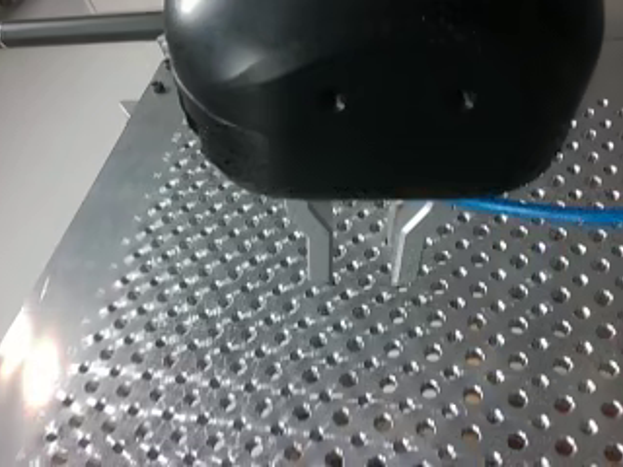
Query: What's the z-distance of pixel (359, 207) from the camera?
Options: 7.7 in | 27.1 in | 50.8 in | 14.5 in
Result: 14.5 in
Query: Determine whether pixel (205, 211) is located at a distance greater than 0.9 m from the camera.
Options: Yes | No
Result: No
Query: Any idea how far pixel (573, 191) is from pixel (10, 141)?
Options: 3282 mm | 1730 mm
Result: 1730 mm
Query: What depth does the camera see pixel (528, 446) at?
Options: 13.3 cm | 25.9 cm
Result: 25.9 cm
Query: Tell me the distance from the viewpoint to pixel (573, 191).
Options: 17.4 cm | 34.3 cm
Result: 34.3 cm
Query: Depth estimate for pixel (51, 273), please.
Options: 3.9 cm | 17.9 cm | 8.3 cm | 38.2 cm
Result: 38.2 cm
